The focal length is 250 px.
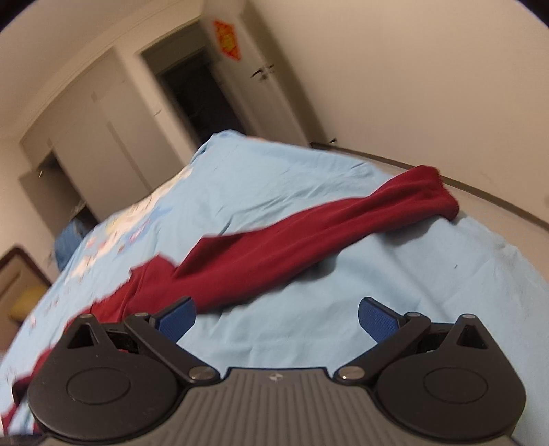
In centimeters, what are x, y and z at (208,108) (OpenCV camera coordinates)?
(-111.2, -207.6, 363.8)

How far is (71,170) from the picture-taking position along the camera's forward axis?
7.405 feet

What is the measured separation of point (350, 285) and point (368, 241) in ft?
0.16

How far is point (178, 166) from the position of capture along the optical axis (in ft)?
8.72

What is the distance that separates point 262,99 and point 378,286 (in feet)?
8.18

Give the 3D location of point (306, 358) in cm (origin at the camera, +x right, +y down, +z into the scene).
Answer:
(2.1, 8.9, 17.1)

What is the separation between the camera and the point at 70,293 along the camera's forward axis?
807mm

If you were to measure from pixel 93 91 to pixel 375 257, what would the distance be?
3.28 metres

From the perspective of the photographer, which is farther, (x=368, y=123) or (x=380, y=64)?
(x=368, y=123)

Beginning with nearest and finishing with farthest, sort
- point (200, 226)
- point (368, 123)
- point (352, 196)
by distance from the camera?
1. point (352, 196)
2. point (200, 226)
3. point (368, 123)

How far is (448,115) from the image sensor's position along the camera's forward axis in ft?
3.07

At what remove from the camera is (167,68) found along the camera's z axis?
2.88m

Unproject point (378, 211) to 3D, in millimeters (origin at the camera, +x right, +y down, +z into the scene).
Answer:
(99, -25, 234)

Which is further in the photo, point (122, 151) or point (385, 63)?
point (122, 151)

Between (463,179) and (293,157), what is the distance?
3.836 ft

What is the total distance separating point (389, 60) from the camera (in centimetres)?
101.9

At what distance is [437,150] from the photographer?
45.96 inches

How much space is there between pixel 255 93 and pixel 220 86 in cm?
181.7

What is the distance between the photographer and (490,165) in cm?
85.5

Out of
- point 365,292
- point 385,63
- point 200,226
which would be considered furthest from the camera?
point 385,63

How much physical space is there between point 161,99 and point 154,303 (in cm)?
279.6

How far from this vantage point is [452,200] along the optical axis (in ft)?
0.71

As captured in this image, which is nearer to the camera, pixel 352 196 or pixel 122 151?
pixel 352 196
